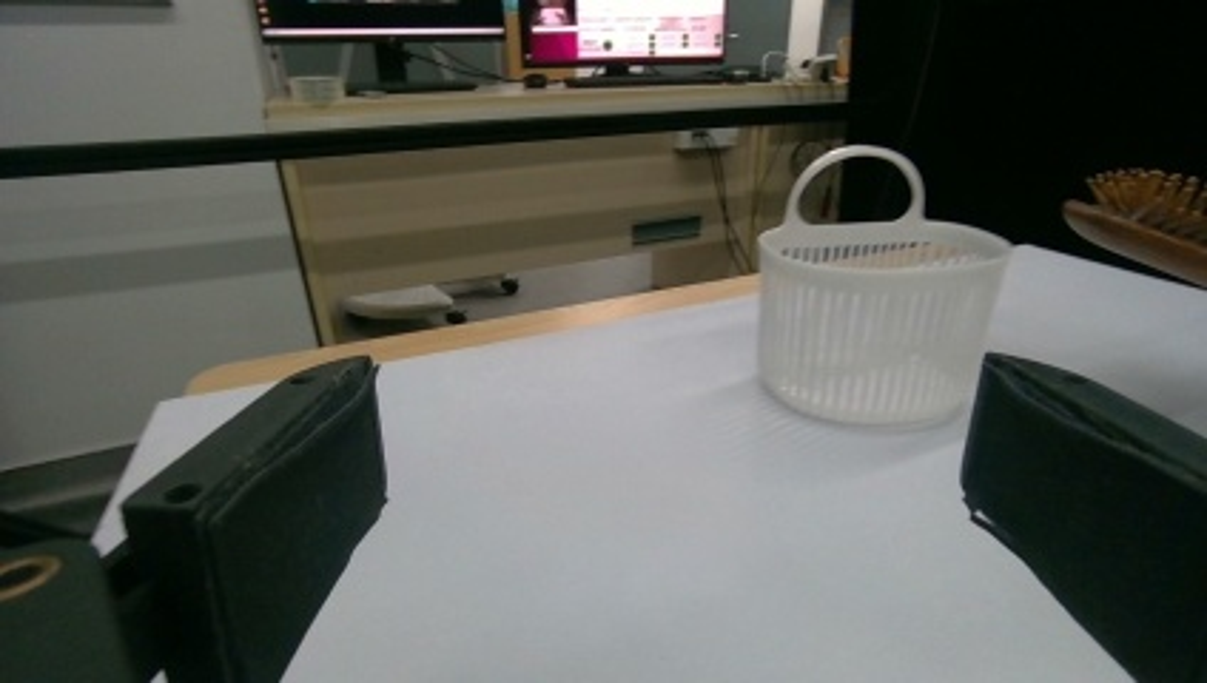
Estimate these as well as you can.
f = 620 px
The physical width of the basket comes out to 12.7 centimeters.
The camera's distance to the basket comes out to 31.8 centimeters.
